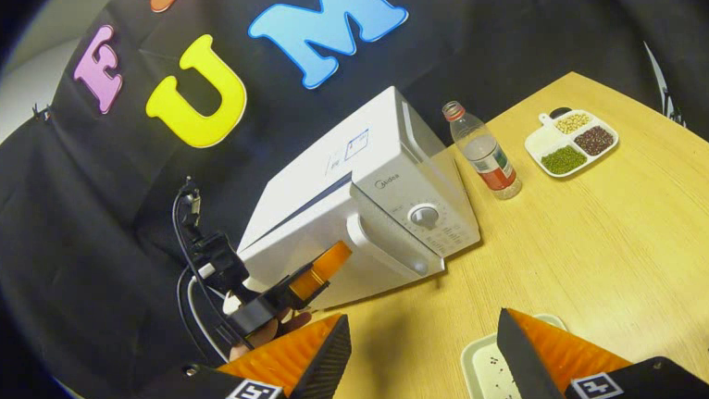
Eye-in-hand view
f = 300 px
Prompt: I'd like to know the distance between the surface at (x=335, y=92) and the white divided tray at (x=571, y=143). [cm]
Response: 54.6 cm

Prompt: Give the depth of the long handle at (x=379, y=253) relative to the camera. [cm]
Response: 40.2 cm

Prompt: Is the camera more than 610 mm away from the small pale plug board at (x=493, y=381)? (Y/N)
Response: N

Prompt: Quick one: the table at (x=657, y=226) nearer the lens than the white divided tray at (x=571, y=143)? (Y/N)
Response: Y

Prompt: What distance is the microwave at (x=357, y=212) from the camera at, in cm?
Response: 39.8 cm

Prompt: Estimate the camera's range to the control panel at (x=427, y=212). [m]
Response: 0.414 m

